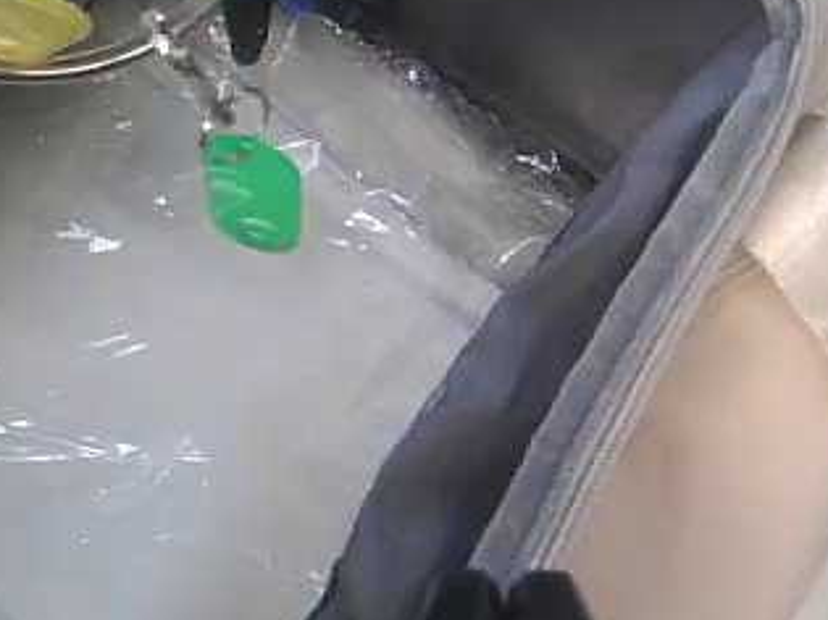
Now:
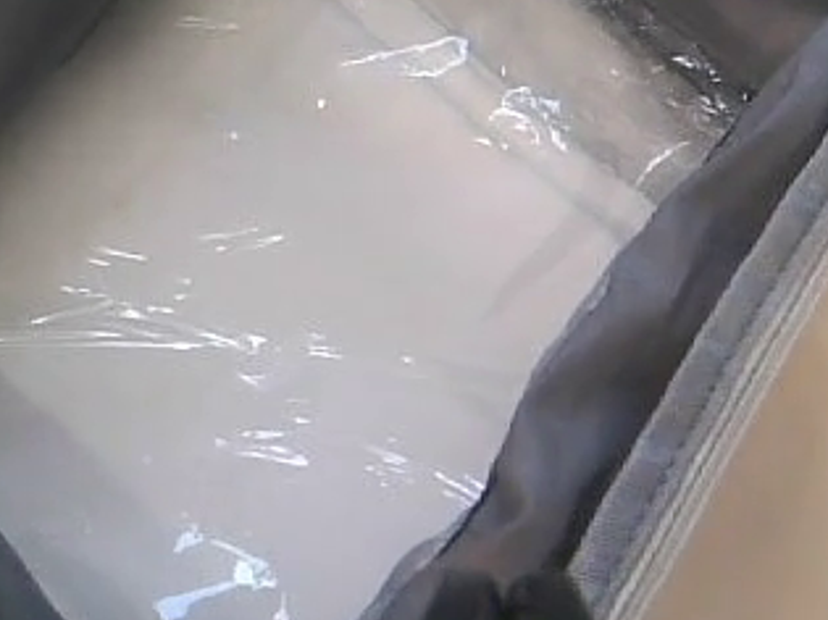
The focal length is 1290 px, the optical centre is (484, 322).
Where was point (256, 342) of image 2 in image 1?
[124, 451]
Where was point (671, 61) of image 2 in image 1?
[517, 159]
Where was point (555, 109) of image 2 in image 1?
[410, 208]
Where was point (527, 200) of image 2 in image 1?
[387, 296]
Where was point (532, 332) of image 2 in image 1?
[396, 425]
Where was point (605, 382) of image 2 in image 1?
[448, 487]
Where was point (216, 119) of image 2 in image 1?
[77, 233]
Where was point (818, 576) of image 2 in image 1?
out of view
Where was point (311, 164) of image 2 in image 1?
[173, 272]
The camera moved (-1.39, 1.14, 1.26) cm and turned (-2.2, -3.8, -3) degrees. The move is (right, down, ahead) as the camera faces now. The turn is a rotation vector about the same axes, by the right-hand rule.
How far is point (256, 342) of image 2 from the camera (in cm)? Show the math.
Match in image 1: (124, 451)
Lens distortion: small
Without the rotation = (124, 451) rotated by (2.2, 3.8, 3) degrees = (211, 383)
Shift in x = 211 - 256 = -45 px
Pixels from centre = 211 - 484 = -273 px
Depth = (focal length * move right - pixels from centre * move ahead) / shift = (1290 * (-1.39) - (-273) * 1.26) / (-45) = (-1793.1 - (-343.98)) / (-45) = -1449.12 / (-45) = 32.2 cm
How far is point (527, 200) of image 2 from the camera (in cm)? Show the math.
Match in image 1: (387, 296)
Lens distortion: small
Without the rotation = (387, 296) rotated by (2.2, 3.8, 3) degrees = (475, 244)
Shift in x = 475 - 527 = -52 px
Pixels from centre = 475 - 484 = -9 px
Depth = (focal length * move right - pixels from centre * move ahead) / shift = (1290 * (-1.39) - (-9) * 1.26) / (-52) = (-1793.1 - (-11.34)) / (-52) = -1781.76 / (-52) = 34.3 cm
